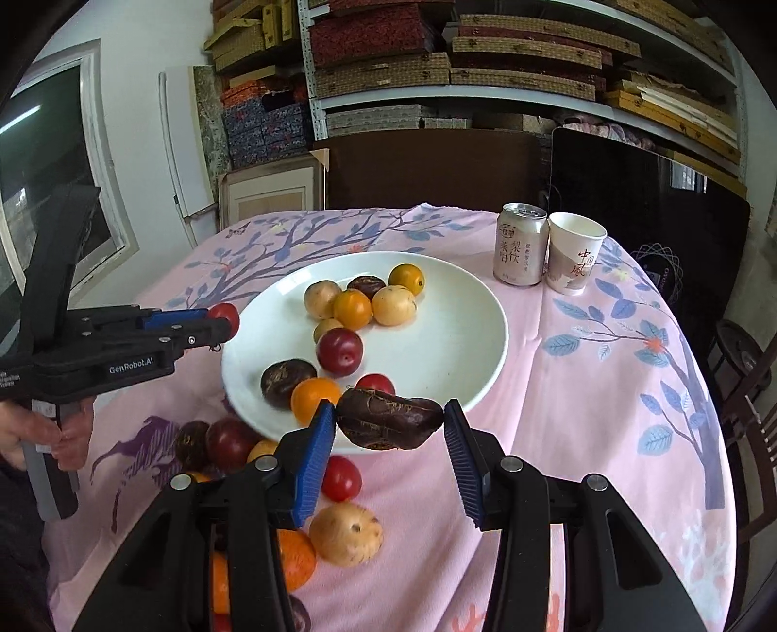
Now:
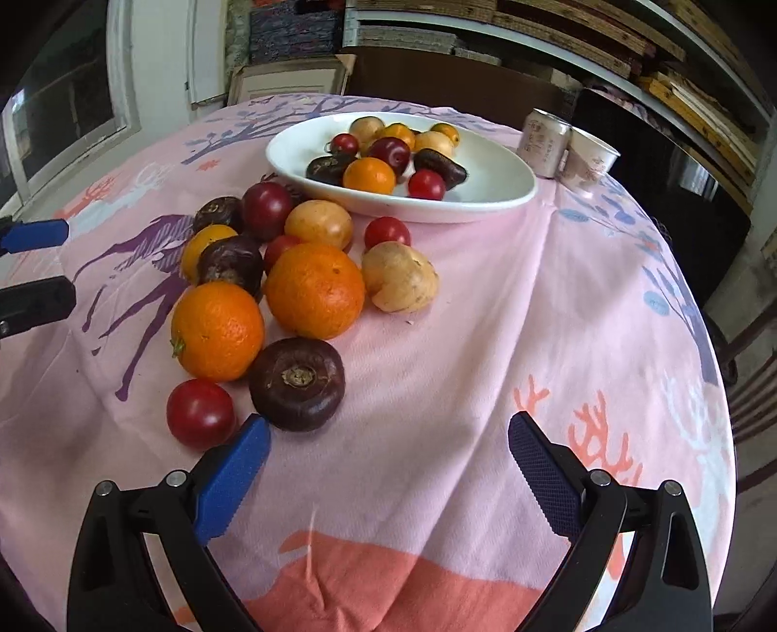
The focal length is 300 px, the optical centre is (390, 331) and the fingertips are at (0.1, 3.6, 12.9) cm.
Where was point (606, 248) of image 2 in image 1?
[597, 384]
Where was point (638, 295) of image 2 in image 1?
[631, 445]
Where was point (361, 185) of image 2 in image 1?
[306, 419]
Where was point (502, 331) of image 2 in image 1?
[451, 562]
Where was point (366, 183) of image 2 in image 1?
[311, 417]
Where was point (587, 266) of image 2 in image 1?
[569, 431]
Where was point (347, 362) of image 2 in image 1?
[311, 602]
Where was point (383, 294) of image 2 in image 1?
[330, 560]
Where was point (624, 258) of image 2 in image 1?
[618, 391]
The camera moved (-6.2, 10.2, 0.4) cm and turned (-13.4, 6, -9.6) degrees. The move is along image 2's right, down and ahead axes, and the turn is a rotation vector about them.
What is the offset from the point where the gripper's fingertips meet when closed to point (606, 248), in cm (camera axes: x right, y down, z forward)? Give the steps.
Same point in image 1: (597, 384)
Lens distortion: too large to triangulate
Estimated depth ≈ 22.7 cm
Right of the camera ≈ 21.0 cm
Down from the camera ≈ -8.1 cm
Offset = (right, down, depth) − fingertips = (21.0, -8.1, 22.7) − (0.1, 3.6, 12.9) = (20.9, -11.7, 9.8) cm
Would closing now pinch that exact spot? no
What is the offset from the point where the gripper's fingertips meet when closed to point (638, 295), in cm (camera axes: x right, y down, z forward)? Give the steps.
Same point in image 1: (631, 445)
Lens distortion: too large to triangulate
Estimated depth ≈ 18.6 cm
Right of the camera ≈ 20.9 cm
Down from the camera ≈ -3.0 cm
Offset = (right, down, depth) − fingertips = (20.9, -3.0, 18.6) − (0.1, 3.6, 12.9) = (20.8, -6.6, 5.7) cm
Would closing now pinch that exact spot? no
